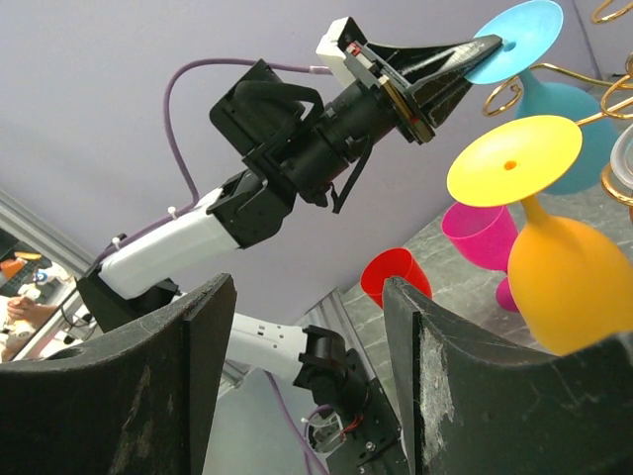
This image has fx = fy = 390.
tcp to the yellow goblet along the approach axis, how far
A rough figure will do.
55 mm

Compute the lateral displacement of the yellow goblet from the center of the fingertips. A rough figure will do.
right 161 mm

